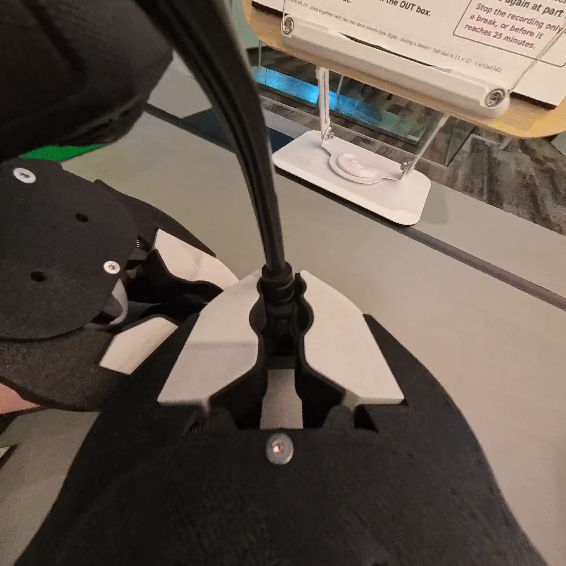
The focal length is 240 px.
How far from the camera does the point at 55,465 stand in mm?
127

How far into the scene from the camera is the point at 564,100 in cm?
18.2

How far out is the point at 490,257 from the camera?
0.969ft

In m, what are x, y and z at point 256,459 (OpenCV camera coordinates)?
(-0.006, 0.036, 0.049)

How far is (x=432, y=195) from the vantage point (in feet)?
1.199

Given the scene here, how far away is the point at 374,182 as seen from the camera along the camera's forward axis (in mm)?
346

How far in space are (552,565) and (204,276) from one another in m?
0.258

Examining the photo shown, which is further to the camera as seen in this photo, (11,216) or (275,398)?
(275,398)

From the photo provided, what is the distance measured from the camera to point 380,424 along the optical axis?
0.191 feet

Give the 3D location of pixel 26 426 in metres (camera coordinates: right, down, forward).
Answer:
(-0.145, 0.081, 0.134)

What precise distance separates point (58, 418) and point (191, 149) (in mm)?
330

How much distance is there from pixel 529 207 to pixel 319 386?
287.9 cm

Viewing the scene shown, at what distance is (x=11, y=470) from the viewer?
0.123 m

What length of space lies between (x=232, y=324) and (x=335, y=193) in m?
0.280

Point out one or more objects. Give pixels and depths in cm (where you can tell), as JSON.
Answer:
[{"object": "dark sleeve", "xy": [61, 61], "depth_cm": 3.3}, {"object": "wooden-edged document holder", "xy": [377, 60], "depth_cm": 20.4}, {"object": "cord", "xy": [245, 122]}, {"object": "plug", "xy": [277, 294], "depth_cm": 11.5}]

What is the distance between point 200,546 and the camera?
3.8 centimetres

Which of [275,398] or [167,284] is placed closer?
[167,284]

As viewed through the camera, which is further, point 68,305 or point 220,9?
point 68,305
